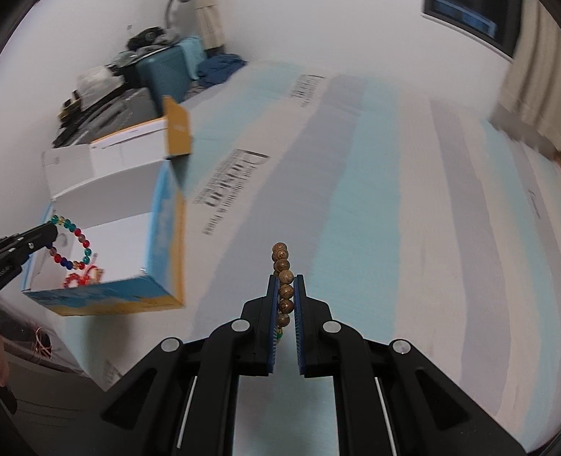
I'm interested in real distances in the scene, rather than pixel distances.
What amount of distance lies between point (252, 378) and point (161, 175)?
1.125 feet

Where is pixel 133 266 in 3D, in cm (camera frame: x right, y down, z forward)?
(-28.0, 7.2, 35.9)

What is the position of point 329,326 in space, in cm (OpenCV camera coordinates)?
(1.7, 3.5, 7.4)

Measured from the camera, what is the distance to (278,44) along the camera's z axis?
0.841m

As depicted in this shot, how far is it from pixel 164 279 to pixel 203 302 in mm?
81

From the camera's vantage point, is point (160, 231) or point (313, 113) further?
point (313, 113)

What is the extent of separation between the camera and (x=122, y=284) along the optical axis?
0.754ft

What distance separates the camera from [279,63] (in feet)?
2.960

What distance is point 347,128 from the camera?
0.623 metres

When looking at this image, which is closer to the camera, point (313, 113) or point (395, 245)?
point (395, 245)

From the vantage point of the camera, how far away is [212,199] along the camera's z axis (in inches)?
17.99

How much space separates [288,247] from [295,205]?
9.7 cm

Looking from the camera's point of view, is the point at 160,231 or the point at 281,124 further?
the point at 281,124

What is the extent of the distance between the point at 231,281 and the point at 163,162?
0.247 meters

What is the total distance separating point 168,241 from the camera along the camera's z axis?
31.9cm

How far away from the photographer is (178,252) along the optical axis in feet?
1.184

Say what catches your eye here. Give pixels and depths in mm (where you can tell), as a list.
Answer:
- multicoloured glass bead bracelet (72, 243)
- brown wooden bead bracelet (283, 278)
- open white cardboard box (165, 223): 318 mm

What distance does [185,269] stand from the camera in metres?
0.359
